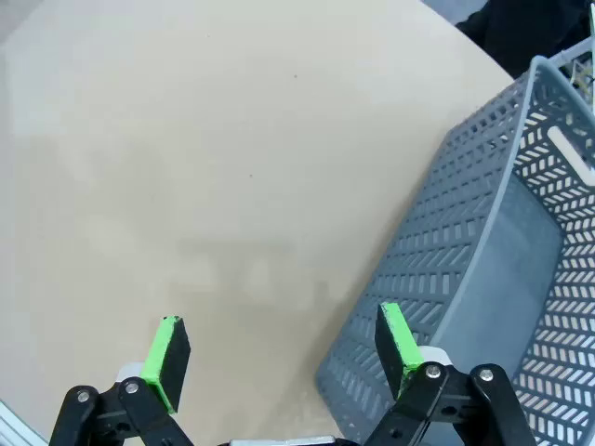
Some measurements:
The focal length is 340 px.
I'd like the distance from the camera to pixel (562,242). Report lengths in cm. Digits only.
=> 31.3
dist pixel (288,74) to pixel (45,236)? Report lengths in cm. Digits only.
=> 24.4
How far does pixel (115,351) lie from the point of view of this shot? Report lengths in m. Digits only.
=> 0.217
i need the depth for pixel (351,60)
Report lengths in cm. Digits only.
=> 28.4
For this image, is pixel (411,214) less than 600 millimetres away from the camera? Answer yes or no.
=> yes
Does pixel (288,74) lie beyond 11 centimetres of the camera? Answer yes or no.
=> yes
